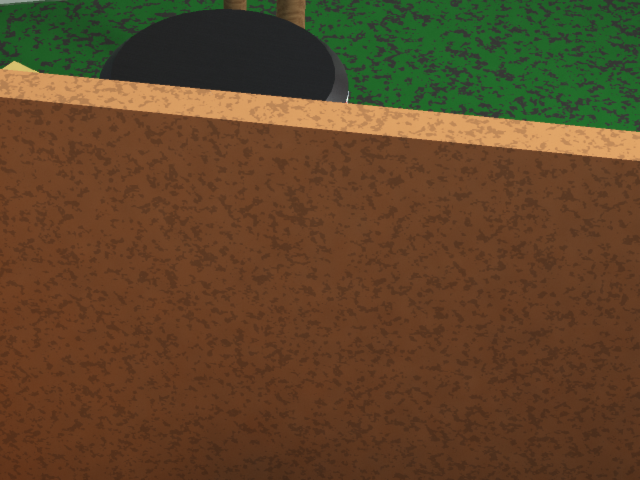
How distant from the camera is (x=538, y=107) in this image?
7.483 feet

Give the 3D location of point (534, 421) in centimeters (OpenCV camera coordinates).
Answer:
(5.5, 4.7, 46.6)

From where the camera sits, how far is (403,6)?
8.027 ft

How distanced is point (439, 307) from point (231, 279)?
0.171ft

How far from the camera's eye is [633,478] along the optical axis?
47.5cm

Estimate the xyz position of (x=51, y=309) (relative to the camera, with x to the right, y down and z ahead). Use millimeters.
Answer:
(-69, 18, 463)

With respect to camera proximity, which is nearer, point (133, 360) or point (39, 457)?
point (133, 360)

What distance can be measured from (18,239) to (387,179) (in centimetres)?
9.6

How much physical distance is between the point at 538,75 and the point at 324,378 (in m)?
1.90

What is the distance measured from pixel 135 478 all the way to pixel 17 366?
50mm

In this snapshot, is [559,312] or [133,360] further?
[133,360]

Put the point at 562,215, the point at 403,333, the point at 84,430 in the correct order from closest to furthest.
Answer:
the point at 562,215, the point at 403,333, the point at 84,430

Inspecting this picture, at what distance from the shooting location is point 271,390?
47.2 centimetres

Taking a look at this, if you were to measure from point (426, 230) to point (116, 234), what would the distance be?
0.08 metres

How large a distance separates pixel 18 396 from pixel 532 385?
138 mm

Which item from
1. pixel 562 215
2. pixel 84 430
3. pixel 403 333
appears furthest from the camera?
pixel 84 430

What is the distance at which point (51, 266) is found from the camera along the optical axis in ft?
1.49

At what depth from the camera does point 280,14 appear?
5.692 feet

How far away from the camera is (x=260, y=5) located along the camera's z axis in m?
2.44

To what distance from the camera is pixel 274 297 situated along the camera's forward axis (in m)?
0.45

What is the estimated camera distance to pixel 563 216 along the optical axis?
42.0cm

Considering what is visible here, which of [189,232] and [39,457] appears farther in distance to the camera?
[39,457]

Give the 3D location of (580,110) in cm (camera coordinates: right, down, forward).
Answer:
(32.9, -16.4, 227.8)
